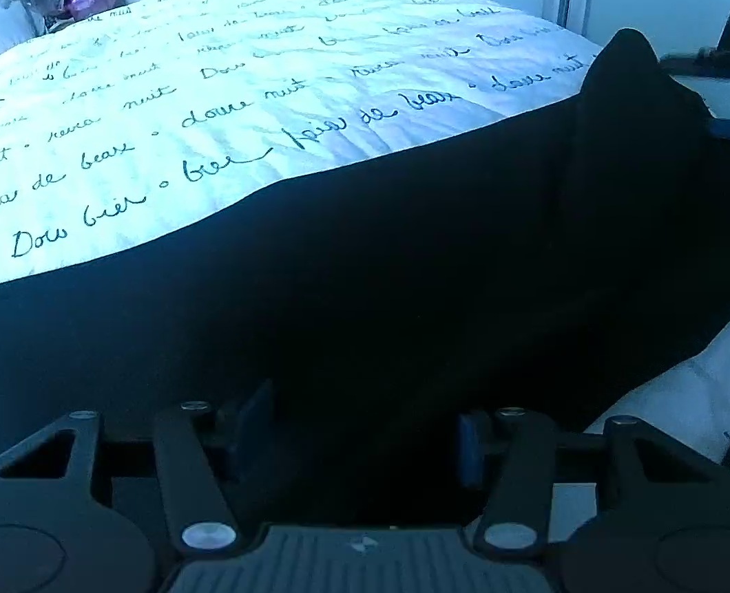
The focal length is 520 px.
[request] What's the distance from my viewpoint to the bed at x=160, y=115, in centimeters? Number only.
[reply] 31.1
[request] distance camera pixel x=514, y=441
Measure in centimeters. Number only.
[reply] 8.9
[request] Camera distance of pixel x=504, y=295, in centimeters? Number only.
[reply] 18.1
[request] distance from pixel x=88, y=430 to the bed at x=160, y=115, in centimeters? Number only.
[reply] 28.3
